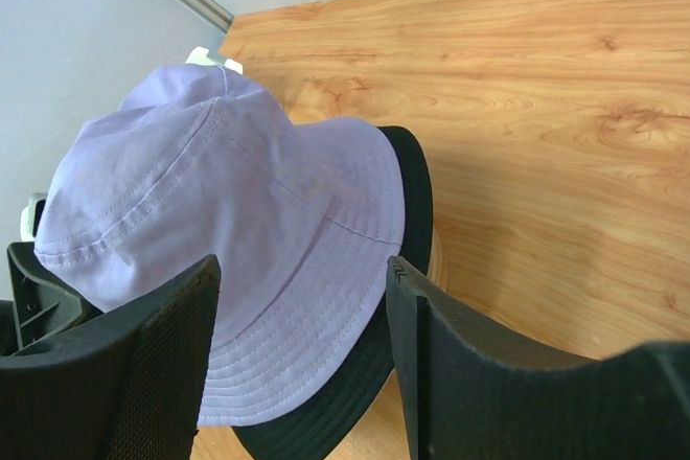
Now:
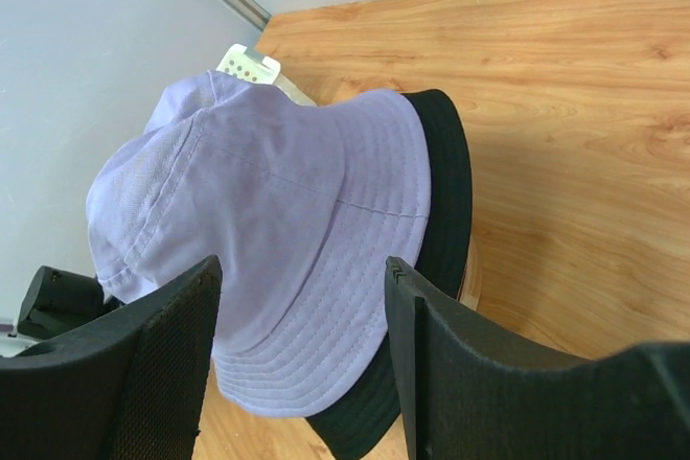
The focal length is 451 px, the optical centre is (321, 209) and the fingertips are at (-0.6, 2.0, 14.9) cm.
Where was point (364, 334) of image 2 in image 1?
[329, 348]
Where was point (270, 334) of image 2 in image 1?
[234, 339]
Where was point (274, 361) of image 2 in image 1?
[228, 368]
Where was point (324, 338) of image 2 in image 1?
[290, 349]
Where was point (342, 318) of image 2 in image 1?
[311, 331]
